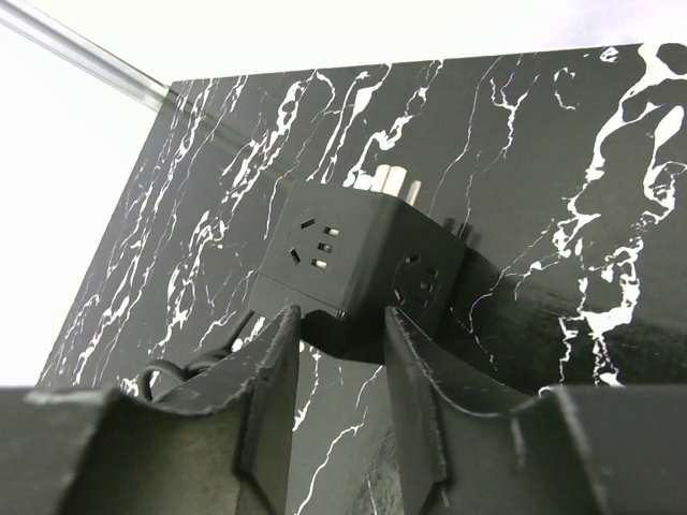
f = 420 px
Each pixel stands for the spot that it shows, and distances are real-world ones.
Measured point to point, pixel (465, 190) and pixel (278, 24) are 18.8 cm apart.
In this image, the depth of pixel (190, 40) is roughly 36.8 cm.
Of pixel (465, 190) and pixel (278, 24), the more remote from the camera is pixel (278, 24).
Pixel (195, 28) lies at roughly 33.8 cm from the camera.
